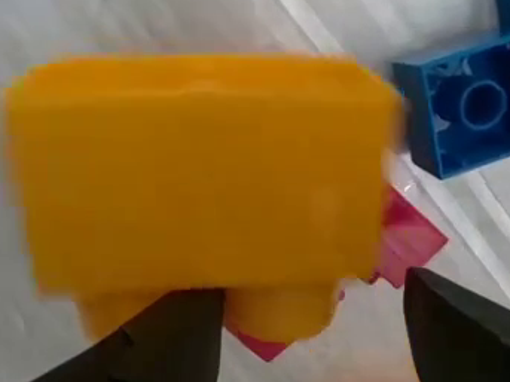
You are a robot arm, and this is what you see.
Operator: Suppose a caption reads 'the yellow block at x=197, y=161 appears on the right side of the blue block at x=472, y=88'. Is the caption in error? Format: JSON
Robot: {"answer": "yes"}
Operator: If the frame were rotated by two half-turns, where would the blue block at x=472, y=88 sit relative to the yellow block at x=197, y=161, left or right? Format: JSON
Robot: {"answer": "right"}
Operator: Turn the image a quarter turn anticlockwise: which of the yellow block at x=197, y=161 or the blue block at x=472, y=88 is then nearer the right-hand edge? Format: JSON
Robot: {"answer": "the yellow block"}
